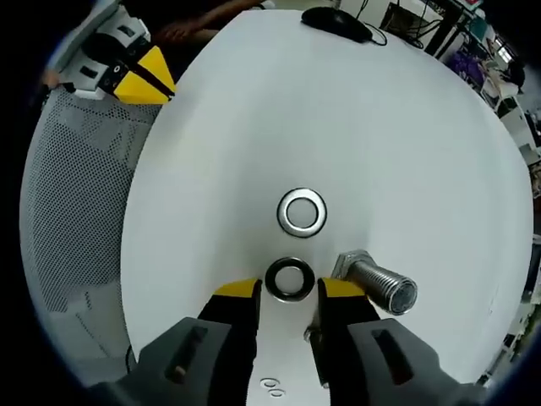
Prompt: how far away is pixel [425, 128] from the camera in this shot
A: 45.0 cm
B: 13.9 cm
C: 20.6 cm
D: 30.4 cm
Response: B: 13.9 cm

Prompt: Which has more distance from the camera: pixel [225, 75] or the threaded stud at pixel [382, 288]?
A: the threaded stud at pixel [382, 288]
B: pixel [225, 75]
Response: B: pixel [225, 75]

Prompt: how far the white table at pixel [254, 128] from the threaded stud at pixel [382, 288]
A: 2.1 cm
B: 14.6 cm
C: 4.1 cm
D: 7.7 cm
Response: B: 14.6 cm

